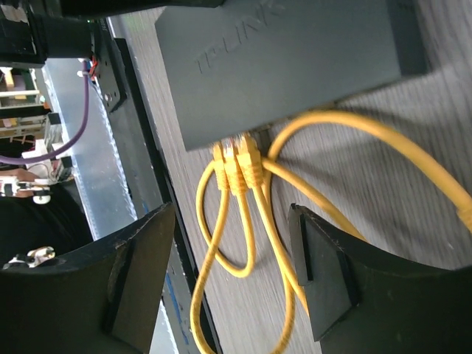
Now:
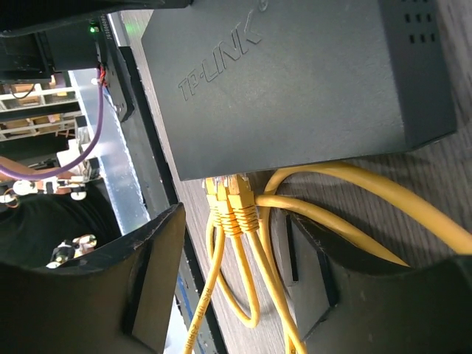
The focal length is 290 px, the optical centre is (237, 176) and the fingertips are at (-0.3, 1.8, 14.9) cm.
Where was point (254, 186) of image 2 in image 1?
[261, 147]
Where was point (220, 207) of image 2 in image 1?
[227, 168]
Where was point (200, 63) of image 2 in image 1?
[221, 37]
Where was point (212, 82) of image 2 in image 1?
[232, 52]
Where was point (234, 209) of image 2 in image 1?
[242, 167]
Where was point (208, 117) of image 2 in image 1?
[224, 82]
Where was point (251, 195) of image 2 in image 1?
[258, 154]
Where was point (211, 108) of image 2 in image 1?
[228, 74]
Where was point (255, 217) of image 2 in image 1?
[260, 174]
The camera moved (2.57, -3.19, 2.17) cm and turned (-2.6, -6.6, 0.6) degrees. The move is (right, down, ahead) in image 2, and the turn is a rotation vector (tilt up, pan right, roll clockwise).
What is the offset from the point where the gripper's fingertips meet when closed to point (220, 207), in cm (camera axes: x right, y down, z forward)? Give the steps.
Match in image 1: (227, 168)
Lens distortion: small
Corrected for the turn = (227, 168) rotated by (2.6, 6.6, -0.6) degrees = (260, 155)
Shift in y = 155 − 207 = -52 px
Pixels from centre = 155 − 176 = -21 px
Depth = (focal length × move down − pixels from centre × move ahead) ÷ shift = (290 × (-3.19) − (-21) × 2.17) ÷ (-52) = (-925.1 − (-45.57)) ÷ (-52) = -879.53 ÷ (-52) = 16.9 cm
Right of the camera = (x − centre x) × depth ÷ focal length = (220 − 237) × 16.9 ÷ 290 = -1.0 cm
Down from the camera = (y − centre y) × depth ÷ focal length = (207 − 176) × 16.9 ÷ 290 = 1.8 cm
Offset = (right, down, depth) − fingertips = (-1.0, 1.8, 16.9) − (-0.3, 1.8, 14.9) = (-0.7, 0.0, 2.0) cm
Between the fingers? maybe
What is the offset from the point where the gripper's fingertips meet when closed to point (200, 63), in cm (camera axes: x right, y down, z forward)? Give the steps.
Match in image 1: (221, 37)
Lens distortion: small
Corrected for the turn = (221, 37) rotated by (2.6, 6.6, -0.6) degrees = (253, 20)
Shift in x = 253 − 200 = 53 px
Pixels from centre = 253 − 237 = 16 px
Depth = (focal length × move right − pixels from centre × move ahead) ÷ shift = (290 × 2.57 − 16 × 2.17) ÷ 53 = (745.3 − 34.72) ÷ 53 = 710.58 ÷ 53 = 13.4 cm
Right of the camera = (x − centre x) × depth ÷ focal length = (200 − 237) × 13.4 ÷ 290 = -1.7 cm
Down from the camera = (y − centre y) × depth ÷ focal length = (63 − 176) × 13.4 ÷ 290 = -5.2 cm
Offset = (right, down, depth) − fingertips = (-1.7, -5.2, 13.4) − (-0.3, 1.8, 14.9) = (-1.4, -7.0, -1.5) cm
Between the fingers? no
